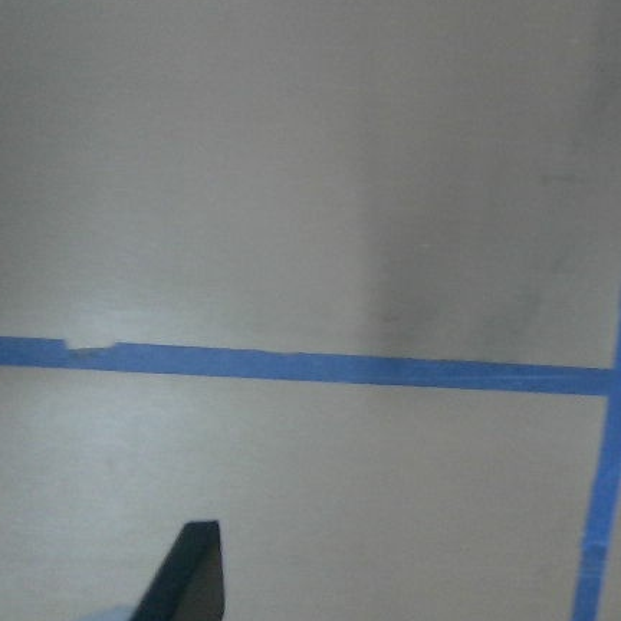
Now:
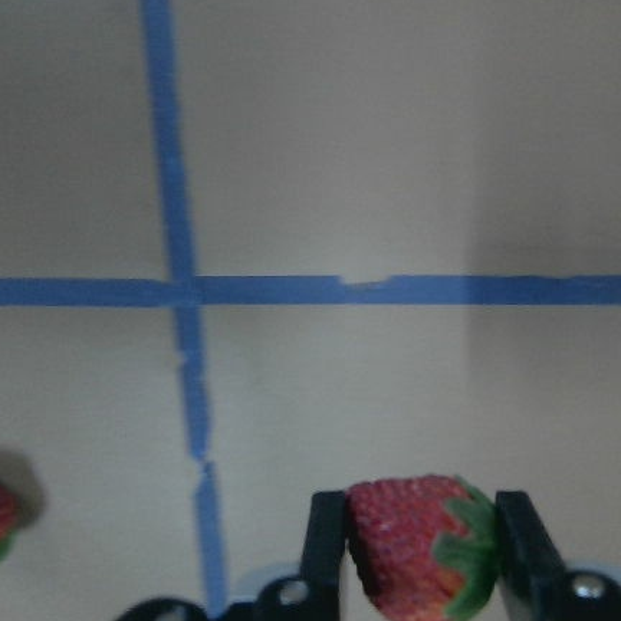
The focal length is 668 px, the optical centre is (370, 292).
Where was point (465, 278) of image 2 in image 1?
[189, 349]
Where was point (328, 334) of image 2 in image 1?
[48, 398]
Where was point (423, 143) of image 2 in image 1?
[151, 215]
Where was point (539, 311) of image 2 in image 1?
[262, 385]
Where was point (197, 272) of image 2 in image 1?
out of view
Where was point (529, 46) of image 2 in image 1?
[255, 135]
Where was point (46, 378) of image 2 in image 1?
out of view
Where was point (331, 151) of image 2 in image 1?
[58, 216]
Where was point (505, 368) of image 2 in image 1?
[228, 440]
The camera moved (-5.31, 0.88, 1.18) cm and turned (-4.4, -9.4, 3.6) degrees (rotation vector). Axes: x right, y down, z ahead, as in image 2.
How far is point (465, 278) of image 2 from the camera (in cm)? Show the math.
In image 1: (189, 349)
Lens distortion: small
Without the rotation = (189, 349) rotated by (4.4, 9.4, -3.6) degrees = (305, 304)
Disparity in x = 305 − 465 = -160 px
Pixels from centre = 305 − 370 = -65 px
Depth = (focal length × move right − pixels from centre × move ahead) / disparity = (668 × (-5.31) − (-65) × 1.18) / (-160) = (-3547.08 − (-76.7)) / (-160) = -3470.38 / (-160) = 21.7 cm
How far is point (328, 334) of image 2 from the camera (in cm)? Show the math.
In image 1: (48, 398)
Lens distortion: small
Without the rotation = (48, 398) rotated by (4.4, 9.4, -3.6) degrees = (182, 356)
Disparity in x = 182 − 328 = -146 px
Pixels from centre = 182 − 370 = -188 px
Depth = (focal length × move right − pixels from centre × move ahead) / disparity = (668 × (-5.31) − (-188) × 1.18) / (-146) = (-3547.08 − (-221.84)) / (-146) = -3325.24 / (-146) = 22.8 cm
